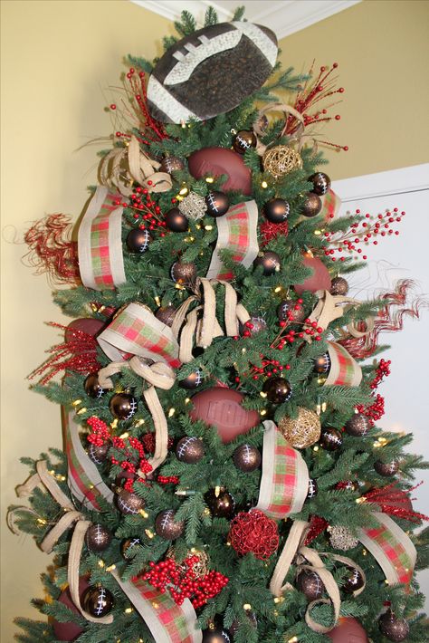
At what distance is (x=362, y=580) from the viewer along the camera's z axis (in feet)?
3.30

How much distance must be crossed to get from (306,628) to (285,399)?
17.0 inches

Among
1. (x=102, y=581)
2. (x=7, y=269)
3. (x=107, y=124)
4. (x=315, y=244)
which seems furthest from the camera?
(x=107, y=124)

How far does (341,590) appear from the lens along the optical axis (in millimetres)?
1055

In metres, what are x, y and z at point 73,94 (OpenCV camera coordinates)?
(-0.45, -0.73, 1.58)

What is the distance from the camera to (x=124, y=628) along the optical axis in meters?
0.96

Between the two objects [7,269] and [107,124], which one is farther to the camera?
[107,124]

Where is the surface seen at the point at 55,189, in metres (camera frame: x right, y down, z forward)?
(-0.50, -0.41, 1.54)

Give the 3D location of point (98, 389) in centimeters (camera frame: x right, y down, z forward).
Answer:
(-25, 15, 107)

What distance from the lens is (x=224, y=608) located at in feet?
3.05

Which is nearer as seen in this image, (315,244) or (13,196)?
(315,244)

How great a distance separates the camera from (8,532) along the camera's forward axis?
142 cm

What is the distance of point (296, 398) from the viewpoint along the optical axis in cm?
101

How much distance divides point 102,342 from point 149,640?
57 cm

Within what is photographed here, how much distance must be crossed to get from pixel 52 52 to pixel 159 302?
97 cm

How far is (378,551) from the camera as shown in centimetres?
103

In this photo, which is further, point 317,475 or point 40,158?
point 40,158

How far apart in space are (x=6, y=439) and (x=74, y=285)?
498 mm

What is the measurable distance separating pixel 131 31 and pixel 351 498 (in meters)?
1.69

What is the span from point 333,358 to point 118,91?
1249mm

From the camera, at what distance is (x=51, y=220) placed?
1.42 metres

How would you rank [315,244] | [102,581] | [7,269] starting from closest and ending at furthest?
1. [102,581]
2. [315,244]
3. [7,269]

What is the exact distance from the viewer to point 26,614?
144 centimetres
